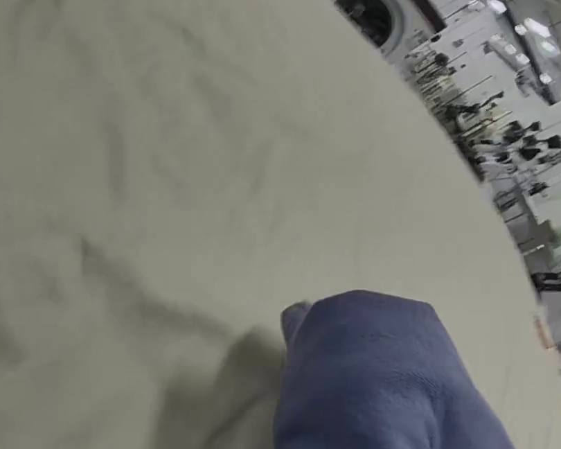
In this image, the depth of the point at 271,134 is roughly 27.0 centimetres.
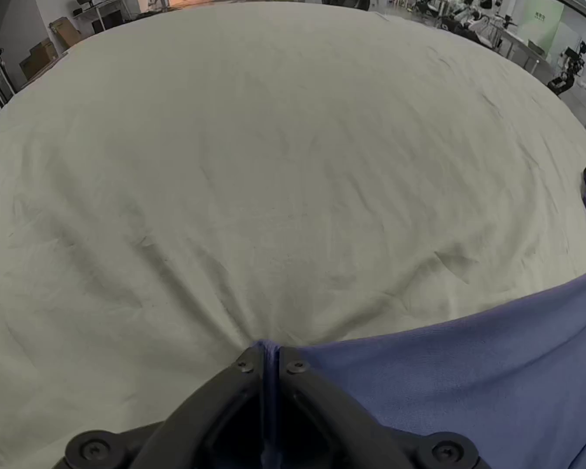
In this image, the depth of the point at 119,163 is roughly 13.6 centimetres.
